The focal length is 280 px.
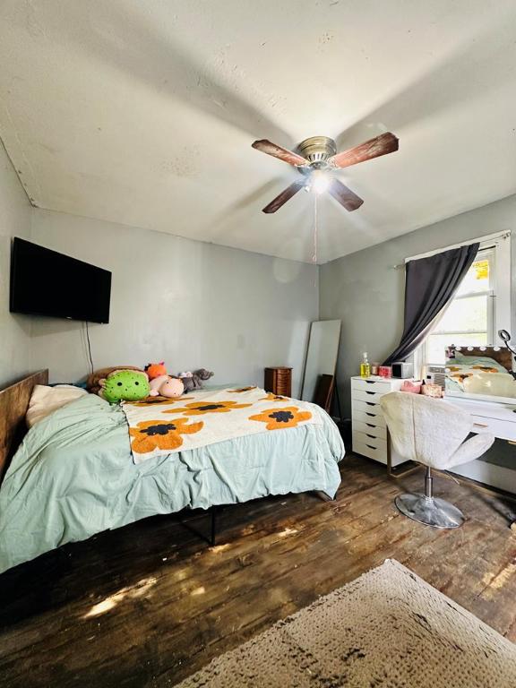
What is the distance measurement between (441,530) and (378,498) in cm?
47

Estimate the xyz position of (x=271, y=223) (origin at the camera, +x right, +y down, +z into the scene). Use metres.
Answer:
(0.16, -1.36, 3.13)

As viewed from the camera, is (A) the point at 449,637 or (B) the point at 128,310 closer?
(A) the point at 449,637

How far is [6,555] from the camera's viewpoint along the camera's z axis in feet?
4.07

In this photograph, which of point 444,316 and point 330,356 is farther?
point 330,356

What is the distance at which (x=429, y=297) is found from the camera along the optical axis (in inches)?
119

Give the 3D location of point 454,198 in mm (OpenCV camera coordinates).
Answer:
(1825, -1351, 2564)

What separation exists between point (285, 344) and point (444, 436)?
8.94 feet

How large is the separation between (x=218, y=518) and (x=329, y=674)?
1127mm

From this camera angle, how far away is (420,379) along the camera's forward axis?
124 inches

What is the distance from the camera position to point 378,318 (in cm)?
369

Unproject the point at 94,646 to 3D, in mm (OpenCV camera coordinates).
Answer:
(-687, 1271, 1162)

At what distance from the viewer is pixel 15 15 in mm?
1146

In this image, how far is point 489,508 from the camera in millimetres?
2162

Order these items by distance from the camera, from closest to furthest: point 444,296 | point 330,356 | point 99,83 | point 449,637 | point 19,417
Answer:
point 449,637 → point 99,83 → point 19,417 → point 444,296 → point 330,356

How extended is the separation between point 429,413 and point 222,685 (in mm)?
1755

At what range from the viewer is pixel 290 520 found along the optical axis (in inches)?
79.0

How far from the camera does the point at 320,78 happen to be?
4.62 feet

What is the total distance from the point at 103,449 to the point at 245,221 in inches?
102

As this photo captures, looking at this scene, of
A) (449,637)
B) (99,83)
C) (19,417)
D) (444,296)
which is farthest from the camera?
(444,296)

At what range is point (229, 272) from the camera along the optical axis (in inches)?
153

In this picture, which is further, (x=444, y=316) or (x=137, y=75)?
(x=444, y=316)

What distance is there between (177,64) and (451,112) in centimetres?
154
